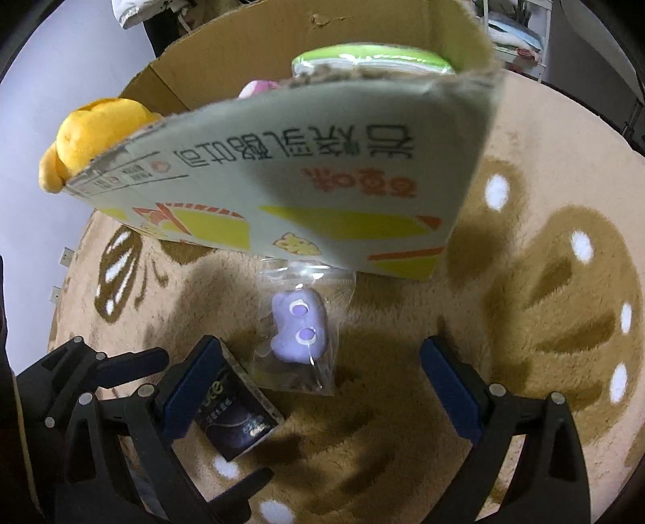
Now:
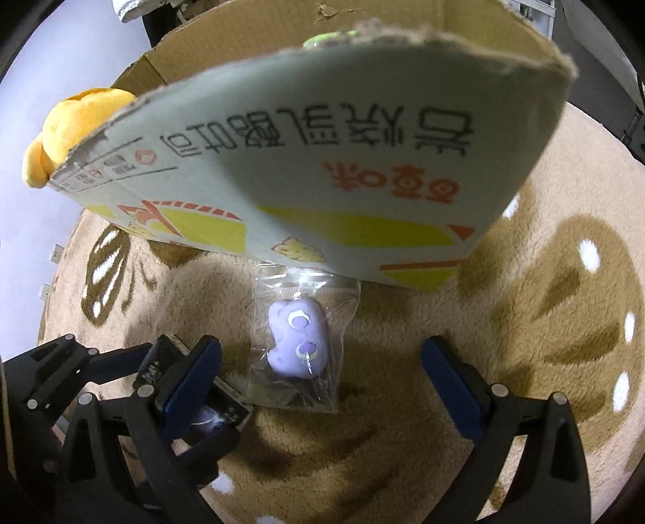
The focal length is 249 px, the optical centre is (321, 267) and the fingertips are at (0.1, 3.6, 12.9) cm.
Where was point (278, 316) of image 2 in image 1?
[280, 305]
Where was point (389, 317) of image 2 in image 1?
[382, 304]
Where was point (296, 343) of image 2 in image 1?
[296, 329]
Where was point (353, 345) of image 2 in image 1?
[348, 331]
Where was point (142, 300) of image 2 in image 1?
[154, 296]
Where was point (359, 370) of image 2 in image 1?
[355, 355]
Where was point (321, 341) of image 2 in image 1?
[319, 327]
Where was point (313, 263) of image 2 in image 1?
[310, 256]
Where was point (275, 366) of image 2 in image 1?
[277, 352]
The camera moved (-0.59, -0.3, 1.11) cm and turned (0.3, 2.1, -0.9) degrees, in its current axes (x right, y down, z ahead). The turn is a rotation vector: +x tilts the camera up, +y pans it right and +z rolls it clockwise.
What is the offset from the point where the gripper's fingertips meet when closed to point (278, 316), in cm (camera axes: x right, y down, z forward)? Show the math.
In image 1: (280, 305)
Lens distortion: small
Without the rotation = (280, 305) rotated by (-0.3, -2.1, 0.9) degrees = (270, 306)
Parallax in y = 306 - 316 = -10 px
Pixels from centre = 306 - 267 = 39 px
Depth = (focal length × move down - pixels from centre × move ahead) / parallax = (249 × (-0.3) - 39 × 1.11) / (-10) = (-74.7 - 43.29) / (-10) = -117.99 / (-10) = 11.8 cm
Right of the camera = (x - centre x) × depth / focal length = (278 - 321) × 11.8 / 249 = -2.0 cm
Down from the camera = (y - centre y) × depth / focal length = (316 - 267) × 11.8 / 249 = 2.3 cm
From the fingertips = (right, down, depth) - fingertips = (-2.0, 2.3, 11.8) - (0.1, 3.6, 12.9) = (-2.1, -1.3, -1.1) cm
Between the fingers? maybe
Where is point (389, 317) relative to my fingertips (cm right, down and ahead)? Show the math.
In image 1: (382, 304)
Lens distortion: small
Without the rotation = (382, 304) rotated by (-0.3, -2.1, 0.9) degrees = (372, 306)
Parallax in x = 372 - 389 = -17 px
Pixels from centre = 372 - 321 = 51 px
Depth = (focal length × move right - pixels from centre × move ahead) / parallax = (249 × (-0.59) - 51 × 1.11) / (-17) = (-146.91 - 56.61) / (-17) = -203.52 / (-17) = 12.0 cm
Right of the camera ≈ 3.4 cm
Down from the camera ≈ 2.5 cm
From the fingertips = (right, down, depth) - fingertips = (3.4, 2.5, 12.0) - (0.1, 3.6, 12.9) = (3.3, -1.1, -0.9) cm
Between the fingers? maybe
